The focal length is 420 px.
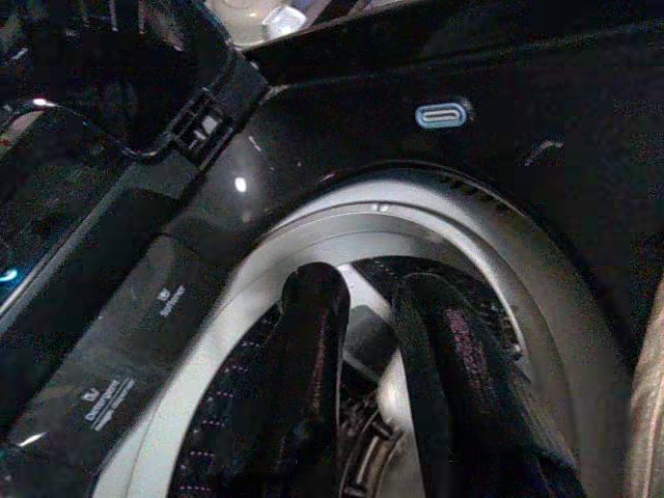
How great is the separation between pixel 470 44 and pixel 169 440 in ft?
1.662

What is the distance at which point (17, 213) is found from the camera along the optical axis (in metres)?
0.335

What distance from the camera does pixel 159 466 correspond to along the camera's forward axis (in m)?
0.484

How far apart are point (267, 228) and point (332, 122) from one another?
136mm

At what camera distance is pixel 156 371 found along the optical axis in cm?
45.0

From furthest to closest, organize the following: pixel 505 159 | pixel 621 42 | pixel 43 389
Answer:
pixel 43 389 → pixel 505 159 → pixel 621 42

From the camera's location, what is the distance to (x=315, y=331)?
0.240 feet

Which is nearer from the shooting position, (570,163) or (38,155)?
(570,163)

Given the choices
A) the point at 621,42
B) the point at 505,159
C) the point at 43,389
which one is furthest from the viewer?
the point at 43,389

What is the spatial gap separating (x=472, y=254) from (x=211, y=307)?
306 mm

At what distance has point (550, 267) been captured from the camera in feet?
0.854

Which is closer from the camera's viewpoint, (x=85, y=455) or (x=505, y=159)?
(x=505, y=159)

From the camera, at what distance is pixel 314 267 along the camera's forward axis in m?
0.096

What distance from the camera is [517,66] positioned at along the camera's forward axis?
0.254 meters

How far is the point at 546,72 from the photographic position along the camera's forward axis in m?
0.243

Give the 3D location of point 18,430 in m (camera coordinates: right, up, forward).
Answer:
(-0.276, -0.157, 0.364)

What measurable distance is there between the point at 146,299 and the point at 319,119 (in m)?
0.248

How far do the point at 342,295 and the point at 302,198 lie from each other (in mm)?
348

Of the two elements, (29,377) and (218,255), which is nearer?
(29,377)

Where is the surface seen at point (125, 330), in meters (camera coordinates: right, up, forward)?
(-0.208, -0.081, 0.415)

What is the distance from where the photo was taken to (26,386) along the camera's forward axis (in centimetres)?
35.6

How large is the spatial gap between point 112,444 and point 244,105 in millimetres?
371

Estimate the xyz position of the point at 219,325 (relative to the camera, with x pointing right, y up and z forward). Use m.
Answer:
(-0.139, -0.091, 0.503)
